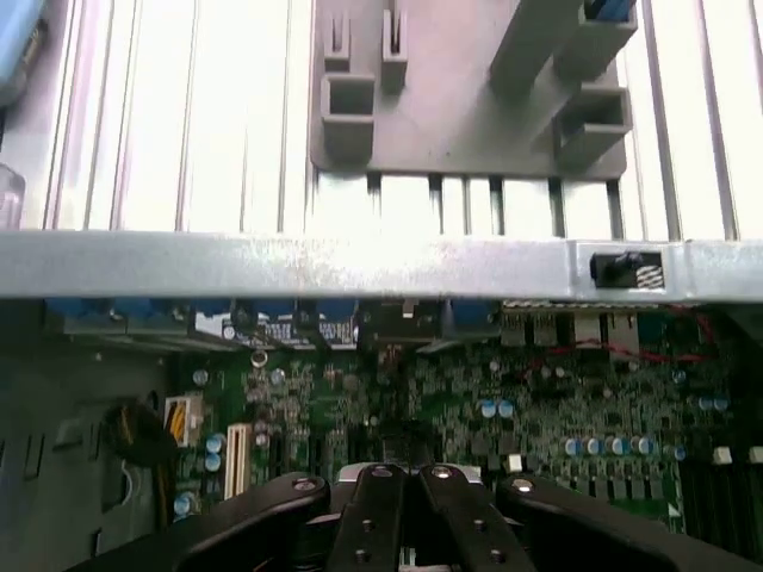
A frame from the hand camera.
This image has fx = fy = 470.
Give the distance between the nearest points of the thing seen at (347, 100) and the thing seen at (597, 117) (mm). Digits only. 115
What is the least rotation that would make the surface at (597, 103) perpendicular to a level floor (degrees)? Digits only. 27
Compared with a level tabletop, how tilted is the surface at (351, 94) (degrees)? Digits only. 66
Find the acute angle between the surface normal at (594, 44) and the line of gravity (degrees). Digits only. 88
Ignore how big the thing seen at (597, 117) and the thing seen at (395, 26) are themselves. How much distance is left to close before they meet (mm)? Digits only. 98
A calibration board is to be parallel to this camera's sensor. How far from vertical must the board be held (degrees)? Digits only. 78
